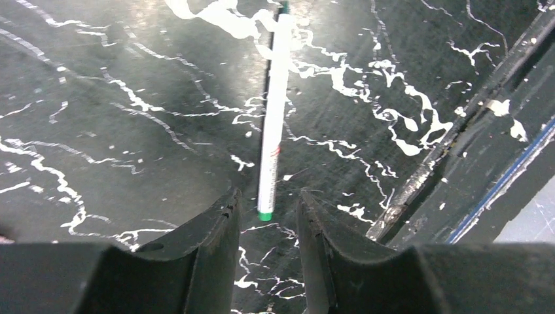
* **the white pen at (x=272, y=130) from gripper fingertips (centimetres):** 4.2
